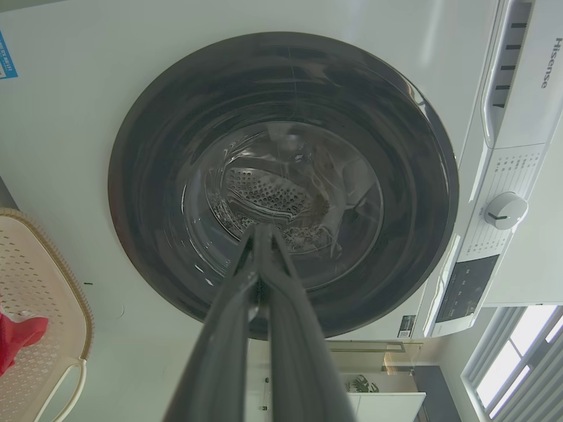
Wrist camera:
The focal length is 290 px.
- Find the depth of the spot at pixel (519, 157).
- Looks like 43.2 cm.
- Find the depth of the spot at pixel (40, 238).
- Looks like 36.3 cm.
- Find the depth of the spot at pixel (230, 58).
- Looks like 33.0 cm.
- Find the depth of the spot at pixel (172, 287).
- Looks like 46.9 cm.
